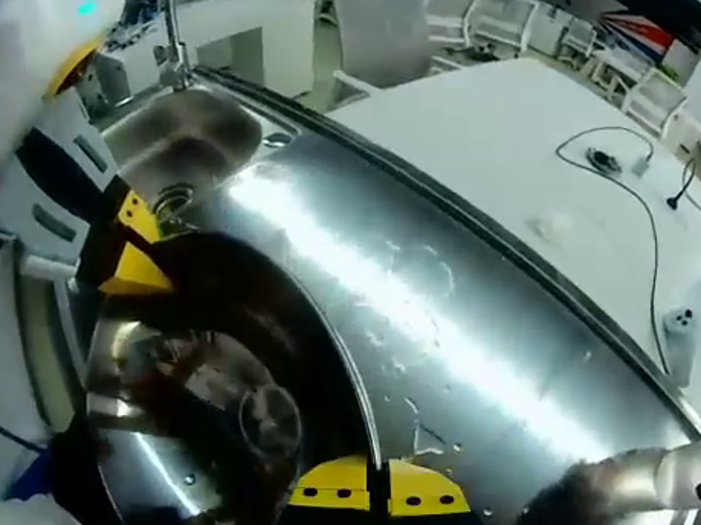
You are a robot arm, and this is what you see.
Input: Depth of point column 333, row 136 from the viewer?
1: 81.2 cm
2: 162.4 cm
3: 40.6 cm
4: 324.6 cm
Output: 3
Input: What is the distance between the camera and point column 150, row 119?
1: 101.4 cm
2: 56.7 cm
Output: 2
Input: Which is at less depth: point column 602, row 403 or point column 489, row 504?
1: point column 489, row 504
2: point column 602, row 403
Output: 1
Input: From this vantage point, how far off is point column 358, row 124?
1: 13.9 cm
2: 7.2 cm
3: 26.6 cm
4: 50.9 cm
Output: 4
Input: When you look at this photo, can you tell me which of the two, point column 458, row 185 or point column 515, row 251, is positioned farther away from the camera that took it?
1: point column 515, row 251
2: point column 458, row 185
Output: 2
